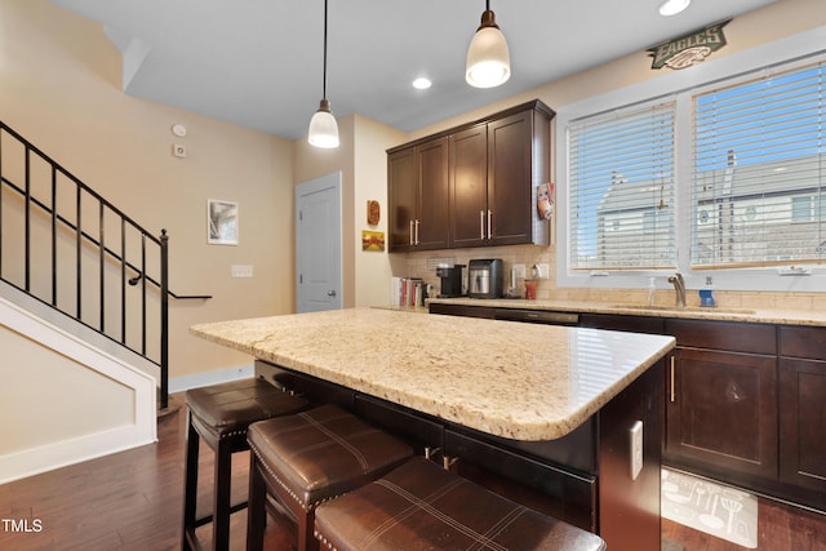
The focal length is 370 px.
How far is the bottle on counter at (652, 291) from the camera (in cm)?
263.1
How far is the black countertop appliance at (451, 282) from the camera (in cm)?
354.9
